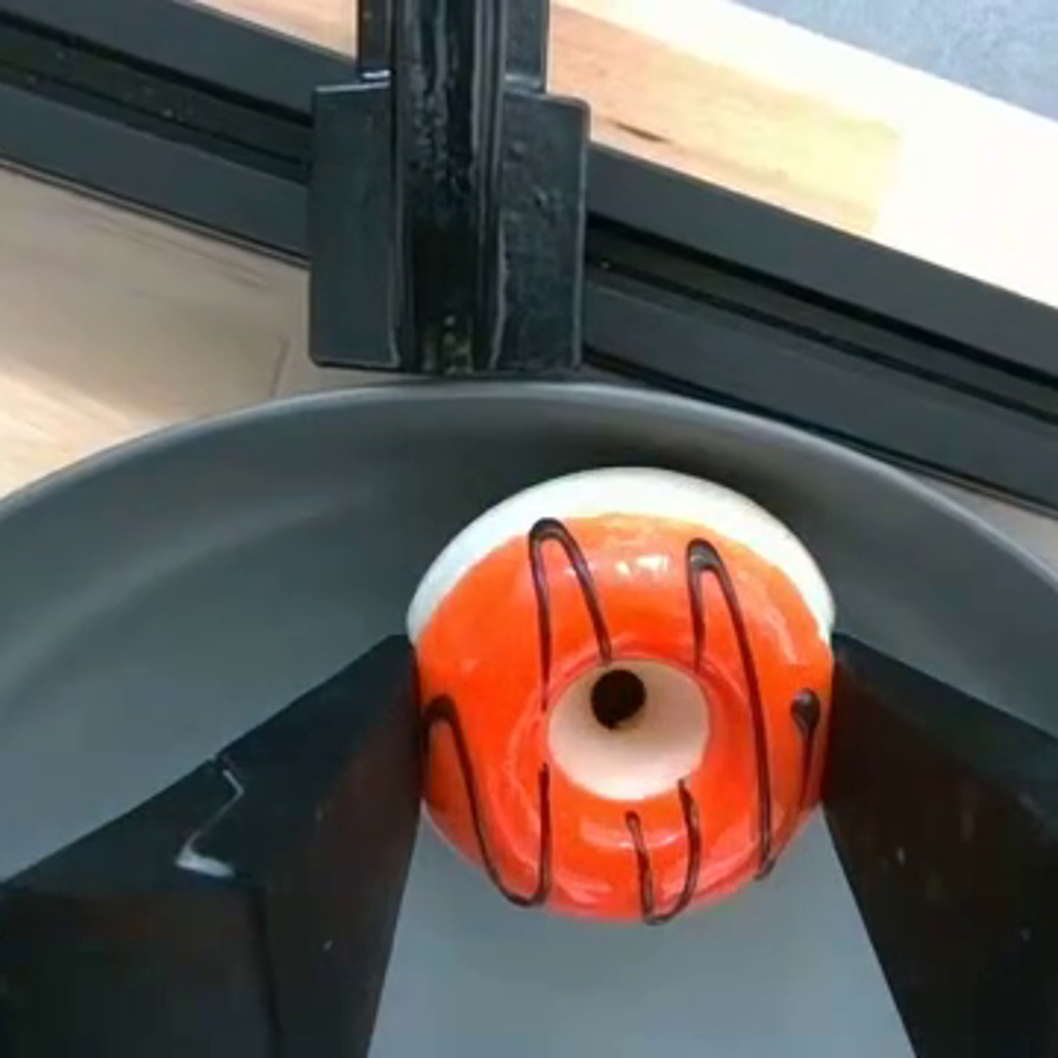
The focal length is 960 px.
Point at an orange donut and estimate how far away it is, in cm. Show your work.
Location: (618, 618)
Opposite edges: (621, 471), (621, 918)
Size in the image = 918 - 471 = 447 px
Actual size ≈ 4.6 cm
Depth = focal length × actual size / size in the image = 960 × 4.6 / 447 = 9.9 cm
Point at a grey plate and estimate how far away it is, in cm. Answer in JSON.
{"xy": [127, 612], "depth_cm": 10.9}
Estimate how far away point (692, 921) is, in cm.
12.2
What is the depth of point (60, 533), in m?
0.097
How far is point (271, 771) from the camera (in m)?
0.072
